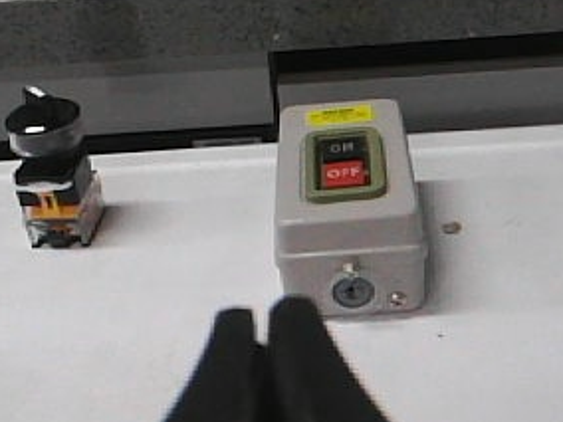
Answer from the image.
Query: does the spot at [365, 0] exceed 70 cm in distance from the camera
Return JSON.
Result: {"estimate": false}
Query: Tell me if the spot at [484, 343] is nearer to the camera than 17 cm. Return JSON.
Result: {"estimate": false}
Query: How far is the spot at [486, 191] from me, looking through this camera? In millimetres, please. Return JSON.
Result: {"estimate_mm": 472}
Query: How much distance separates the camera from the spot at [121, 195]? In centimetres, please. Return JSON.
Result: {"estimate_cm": 50.3}
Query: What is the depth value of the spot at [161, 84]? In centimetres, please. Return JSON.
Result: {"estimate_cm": 52.4}
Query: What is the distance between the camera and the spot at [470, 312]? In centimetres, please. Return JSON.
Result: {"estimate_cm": 39.9}
